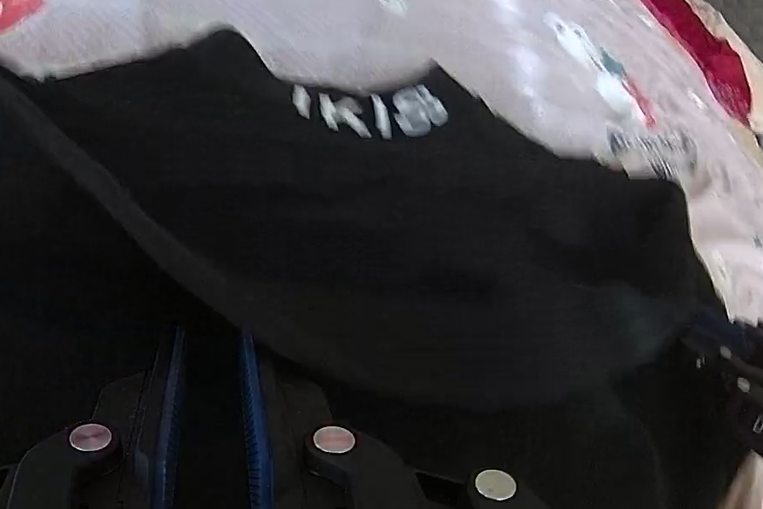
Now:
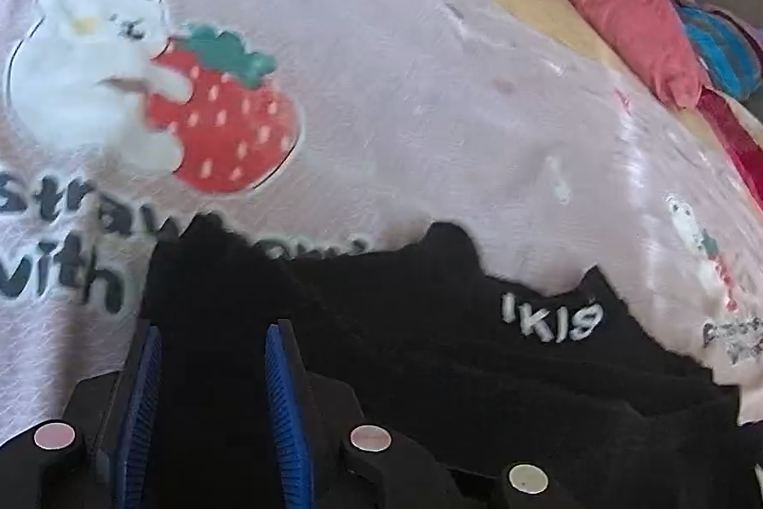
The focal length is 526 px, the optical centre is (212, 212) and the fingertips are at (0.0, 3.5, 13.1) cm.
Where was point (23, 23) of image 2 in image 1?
out of view
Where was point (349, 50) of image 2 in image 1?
out of view
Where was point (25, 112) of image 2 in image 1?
out of view
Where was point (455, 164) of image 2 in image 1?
out of view
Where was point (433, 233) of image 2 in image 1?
[204, 39]
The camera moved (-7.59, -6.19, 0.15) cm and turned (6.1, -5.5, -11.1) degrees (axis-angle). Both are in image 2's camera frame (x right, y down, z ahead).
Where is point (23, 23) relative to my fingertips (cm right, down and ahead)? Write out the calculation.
Match in image 1: out of view, so can't triangulate
Estimated depth ≈ 23.6 cm
Right of the camera ≈ -9.3 cm
Down from the camera ≈ -9.3 cm
From the fingertips = (right, down, depth) - fingertips = (-9.3, -9.3, 23.6) - (0.0, 3.5, 13.1) = (-9.3, -12.8, 10.5) cm
Is that point where the fingertips would close? no
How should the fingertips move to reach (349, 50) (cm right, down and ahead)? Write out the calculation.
Match in image 1: out of view, so can't triangulate
Estimated depth ≈ 32.4 cm
Right of the camera ≈ 9.0 cm
Down from the camera ≈ -10.6 cm
From the fingertips = (right, down, depth) - fingertips = (9.0, -10.6, 32.4) - (0.0, 3.5, 13.1) = (9.0, -14.1, 19.3) cm
Is that point where the fingertips would close? no
